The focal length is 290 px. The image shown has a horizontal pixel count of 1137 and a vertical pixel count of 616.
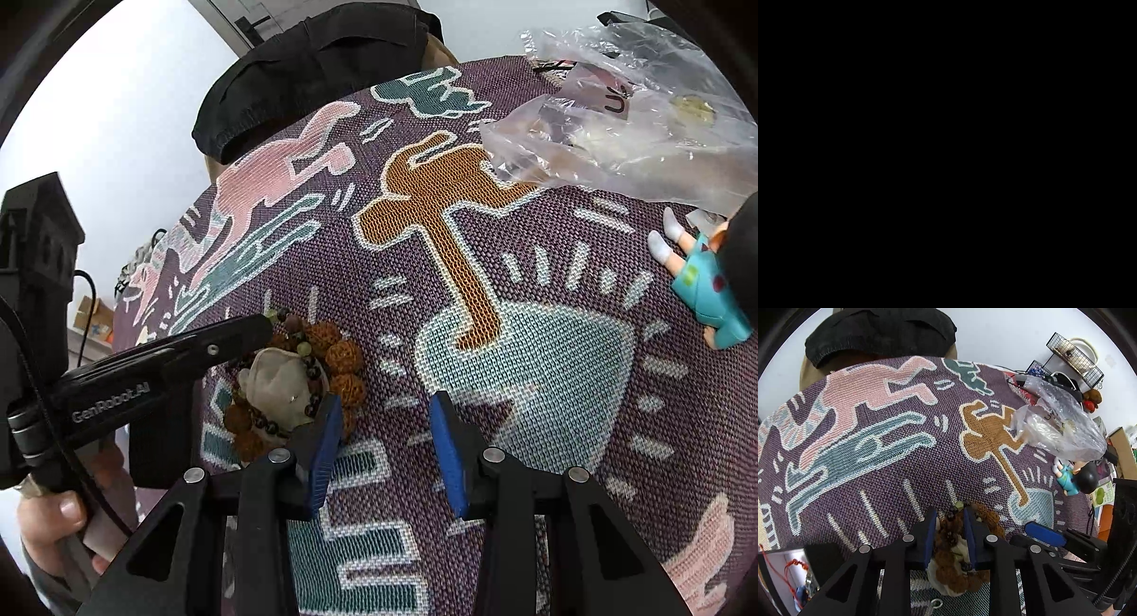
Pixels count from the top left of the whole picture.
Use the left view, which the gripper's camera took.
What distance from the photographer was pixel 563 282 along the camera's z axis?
130 mm

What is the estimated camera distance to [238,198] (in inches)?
11.90

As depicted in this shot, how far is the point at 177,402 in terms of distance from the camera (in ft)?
0.643

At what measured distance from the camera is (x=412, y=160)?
210 millimetres

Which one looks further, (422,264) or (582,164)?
(422,264)

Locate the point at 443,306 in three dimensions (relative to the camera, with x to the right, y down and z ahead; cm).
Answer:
(3.2, -1.0, 15.3)

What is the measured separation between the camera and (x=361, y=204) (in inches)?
8.35

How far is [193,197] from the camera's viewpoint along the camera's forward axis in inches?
52.73

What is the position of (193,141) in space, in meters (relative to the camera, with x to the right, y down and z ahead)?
(-1.010, -0.981, 1.063)

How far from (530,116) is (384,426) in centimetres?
22.4

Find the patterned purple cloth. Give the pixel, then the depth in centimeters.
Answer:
(521, 360), 12.6 centimeters

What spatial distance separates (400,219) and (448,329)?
88 millimetres

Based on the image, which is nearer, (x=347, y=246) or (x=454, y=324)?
(x=454, y=324)

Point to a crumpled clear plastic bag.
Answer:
[625, 104]

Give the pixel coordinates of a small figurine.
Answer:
(711, 289)

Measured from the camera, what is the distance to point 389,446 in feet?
0.444

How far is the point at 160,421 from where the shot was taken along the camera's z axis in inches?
6.83

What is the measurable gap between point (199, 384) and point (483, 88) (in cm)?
40.3

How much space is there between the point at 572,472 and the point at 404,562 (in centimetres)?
9.6
